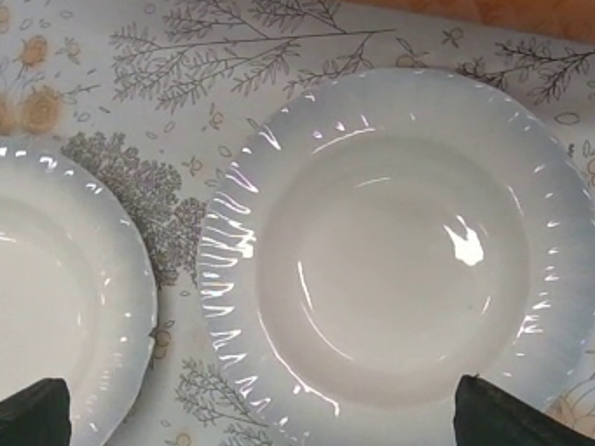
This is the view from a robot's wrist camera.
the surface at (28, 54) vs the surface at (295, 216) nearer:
The surface at (295, 216).
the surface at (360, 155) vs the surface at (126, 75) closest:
The surface at (360, 155).
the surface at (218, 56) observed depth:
15.5 in.
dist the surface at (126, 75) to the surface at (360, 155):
6.3 in.
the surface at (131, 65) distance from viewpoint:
16.2 in.
